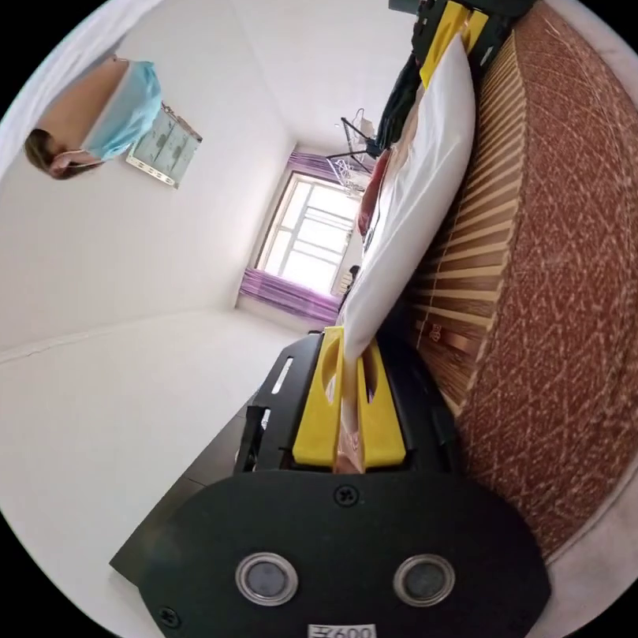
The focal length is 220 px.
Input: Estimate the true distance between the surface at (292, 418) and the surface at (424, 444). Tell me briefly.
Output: Best guess: 4.6 cm.
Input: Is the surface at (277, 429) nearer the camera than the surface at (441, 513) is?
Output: No.
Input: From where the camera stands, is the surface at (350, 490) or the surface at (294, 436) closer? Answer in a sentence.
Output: The surface at (350, 490) is closer.
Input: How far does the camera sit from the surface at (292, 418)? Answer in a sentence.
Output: That's 7.3 cm.
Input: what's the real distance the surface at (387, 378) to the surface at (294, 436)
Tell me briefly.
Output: Somewhere around 4.5 cm.
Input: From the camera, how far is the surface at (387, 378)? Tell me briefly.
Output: Roughly 8.8 cm from the viewpoint.
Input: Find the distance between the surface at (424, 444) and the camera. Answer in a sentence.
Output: The camera is 6.0 cm from the surface at (424, 444).
